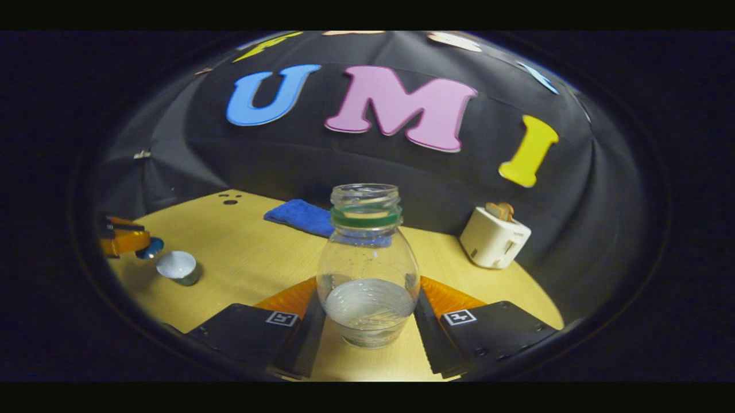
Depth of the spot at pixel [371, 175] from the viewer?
Around 56.6 cm
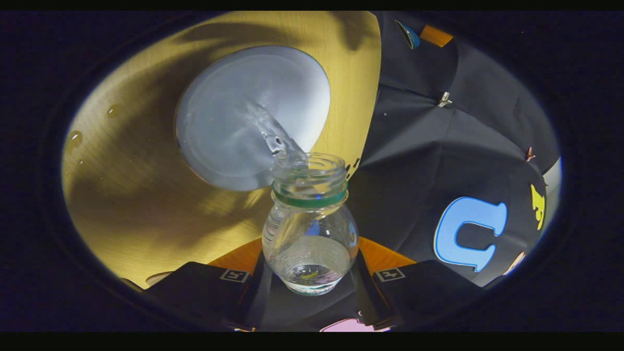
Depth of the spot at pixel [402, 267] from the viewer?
Around 7.5 cm
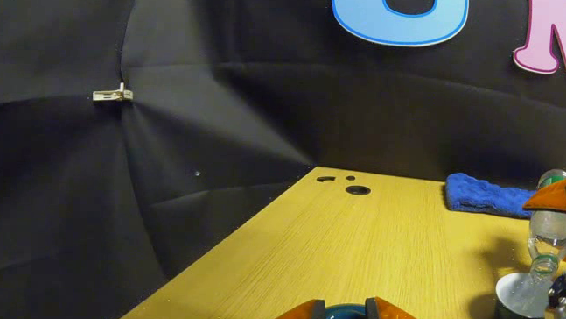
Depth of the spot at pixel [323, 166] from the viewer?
Around 71.0 cm
